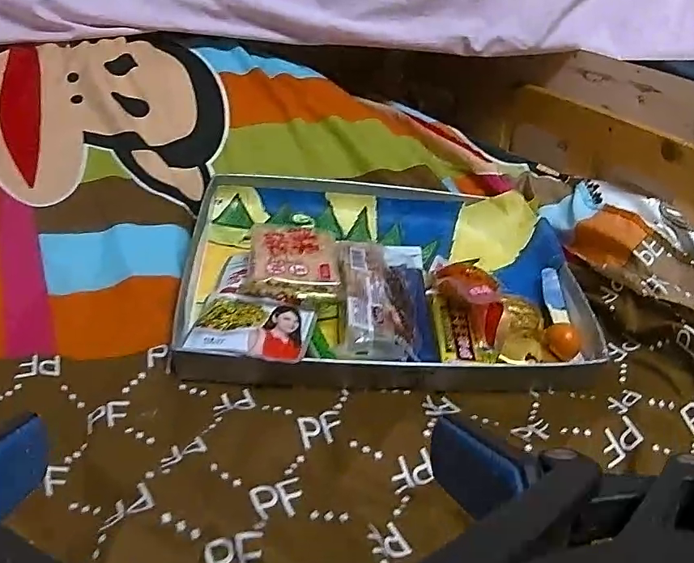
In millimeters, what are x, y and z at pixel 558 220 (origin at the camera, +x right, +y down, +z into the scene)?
(239, -66, 643)

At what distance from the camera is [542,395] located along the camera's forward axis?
0.472 m

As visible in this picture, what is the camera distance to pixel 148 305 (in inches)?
18.63

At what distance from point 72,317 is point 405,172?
0.406 m

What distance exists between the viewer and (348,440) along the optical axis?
40.3 cm

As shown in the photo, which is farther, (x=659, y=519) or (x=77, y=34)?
(x=77, y=34)

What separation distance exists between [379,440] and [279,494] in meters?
0.086

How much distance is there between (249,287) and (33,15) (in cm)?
47.8

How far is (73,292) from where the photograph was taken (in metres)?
0.470

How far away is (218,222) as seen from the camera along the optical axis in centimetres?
60.5

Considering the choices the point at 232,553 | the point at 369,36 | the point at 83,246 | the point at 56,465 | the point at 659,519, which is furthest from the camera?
the point at 369,36

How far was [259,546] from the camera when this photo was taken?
0.961 ft

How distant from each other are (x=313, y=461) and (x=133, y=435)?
0.121 m

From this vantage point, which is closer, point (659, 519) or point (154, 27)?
point (659, 519)

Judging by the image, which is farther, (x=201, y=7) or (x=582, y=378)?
(x=201, y=7)

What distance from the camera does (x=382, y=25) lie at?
75.2 cm

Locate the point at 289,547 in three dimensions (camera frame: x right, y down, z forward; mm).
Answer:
(-27, 144, 303)

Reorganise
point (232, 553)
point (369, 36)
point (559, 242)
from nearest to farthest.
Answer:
point (232, 553) < point (559, 242) < point (369, 36)

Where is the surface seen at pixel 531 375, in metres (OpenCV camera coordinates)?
(0.150, 0.074, 0.463)

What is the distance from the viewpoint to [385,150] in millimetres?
695

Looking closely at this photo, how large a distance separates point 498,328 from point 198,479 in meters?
0.289

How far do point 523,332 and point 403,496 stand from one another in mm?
209

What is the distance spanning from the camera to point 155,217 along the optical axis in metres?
0.543
